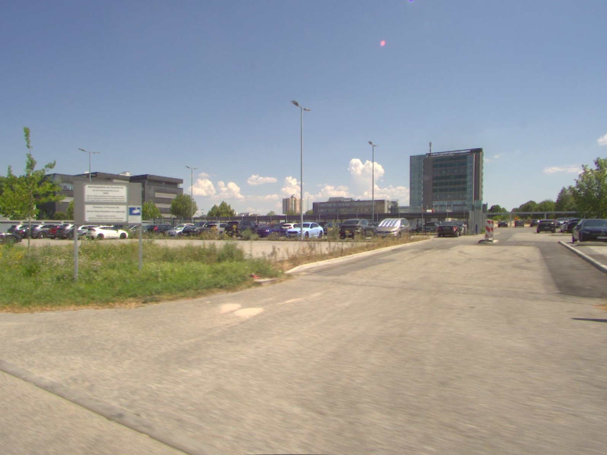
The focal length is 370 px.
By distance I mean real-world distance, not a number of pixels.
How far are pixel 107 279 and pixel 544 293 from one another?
952 cm

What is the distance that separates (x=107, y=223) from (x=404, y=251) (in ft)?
44.2

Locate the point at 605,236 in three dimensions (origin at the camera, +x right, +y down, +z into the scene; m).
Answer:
(16.36, 0.46, 21.01)

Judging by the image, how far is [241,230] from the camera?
31.6m

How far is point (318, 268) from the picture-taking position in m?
12.1

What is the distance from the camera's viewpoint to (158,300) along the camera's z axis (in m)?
7.52

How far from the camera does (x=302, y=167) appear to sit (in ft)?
96.0

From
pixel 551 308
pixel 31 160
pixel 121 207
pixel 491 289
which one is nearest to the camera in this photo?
pixel 551 308

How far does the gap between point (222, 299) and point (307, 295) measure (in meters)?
1.74

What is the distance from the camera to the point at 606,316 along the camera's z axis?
5.98 metres

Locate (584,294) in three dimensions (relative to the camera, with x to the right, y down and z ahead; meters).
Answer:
(5.42, 1.25, 7.44)

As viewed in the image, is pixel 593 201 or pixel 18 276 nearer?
pixel 18 276

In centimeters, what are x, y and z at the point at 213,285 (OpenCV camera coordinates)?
(-206, 127, 837)

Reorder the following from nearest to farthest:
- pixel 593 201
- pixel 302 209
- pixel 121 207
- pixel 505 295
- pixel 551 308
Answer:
pixel 551 308 → pixel 505 295 → pixel 121 207 → pixel 302 209 → pixel 593 201

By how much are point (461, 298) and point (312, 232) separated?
24628mm

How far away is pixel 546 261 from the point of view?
44.2 ft

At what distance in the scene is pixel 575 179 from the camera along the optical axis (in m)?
47.8

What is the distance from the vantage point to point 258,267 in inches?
386

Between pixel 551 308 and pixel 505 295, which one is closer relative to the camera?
pixel 551 308

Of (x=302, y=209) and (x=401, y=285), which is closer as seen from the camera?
(x=401, y=285)

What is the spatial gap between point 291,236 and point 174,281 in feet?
73.2

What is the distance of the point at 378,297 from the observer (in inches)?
291

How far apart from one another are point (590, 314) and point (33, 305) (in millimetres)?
9944
